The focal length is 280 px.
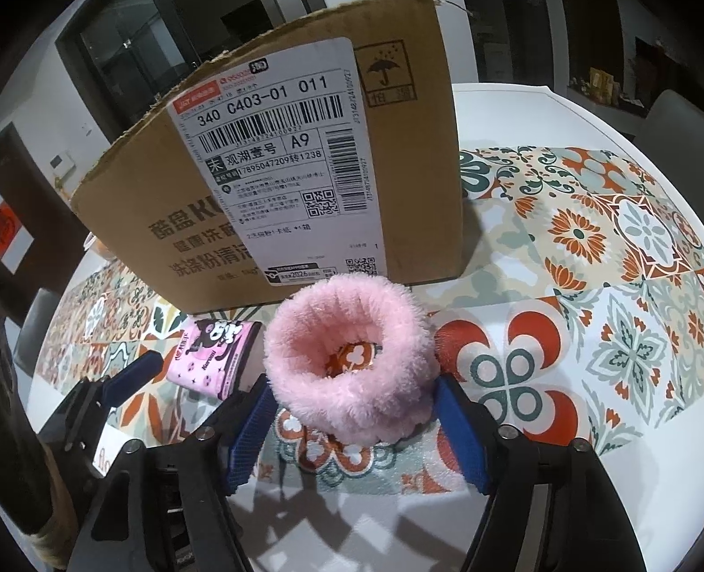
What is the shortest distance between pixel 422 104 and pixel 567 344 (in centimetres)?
14.0

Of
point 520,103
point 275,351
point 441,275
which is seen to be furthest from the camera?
point 520,103

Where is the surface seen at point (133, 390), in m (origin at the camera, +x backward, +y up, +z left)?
(-0.132, -0.067, 0.146)

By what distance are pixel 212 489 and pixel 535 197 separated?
266 millimetres

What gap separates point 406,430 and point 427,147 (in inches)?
4.61

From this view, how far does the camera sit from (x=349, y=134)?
0.301ft

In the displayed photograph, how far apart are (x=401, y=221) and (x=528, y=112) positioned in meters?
0.370

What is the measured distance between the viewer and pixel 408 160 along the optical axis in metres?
0.099

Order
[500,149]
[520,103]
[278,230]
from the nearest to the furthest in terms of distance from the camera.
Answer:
[278,230] → [500,149] → [520,103]

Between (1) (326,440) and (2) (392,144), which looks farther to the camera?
(1) (326,440)

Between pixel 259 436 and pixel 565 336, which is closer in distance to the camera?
pixel 259 436

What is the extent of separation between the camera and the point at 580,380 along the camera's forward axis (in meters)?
0.103

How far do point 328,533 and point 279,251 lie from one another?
15.3 cm

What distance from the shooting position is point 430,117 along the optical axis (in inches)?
3.28

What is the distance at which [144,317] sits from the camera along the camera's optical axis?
247mm

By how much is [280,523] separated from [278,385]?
88mm

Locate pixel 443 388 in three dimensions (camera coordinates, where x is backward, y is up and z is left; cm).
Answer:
(-10.1, -4.0, -3.7)

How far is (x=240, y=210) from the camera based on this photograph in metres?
0.122

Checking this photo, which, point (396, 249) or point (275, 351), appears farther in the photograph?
point (396, 249)

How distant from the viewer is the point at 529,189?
0.194 metres

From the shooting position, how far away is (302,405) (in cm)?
9.5

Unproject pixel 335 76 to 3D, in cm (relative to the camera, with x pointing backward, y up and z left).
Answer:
(-7.3, 7.0, 0.6)

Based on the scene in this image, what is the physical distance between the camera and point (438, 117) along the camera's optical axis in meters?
0.083
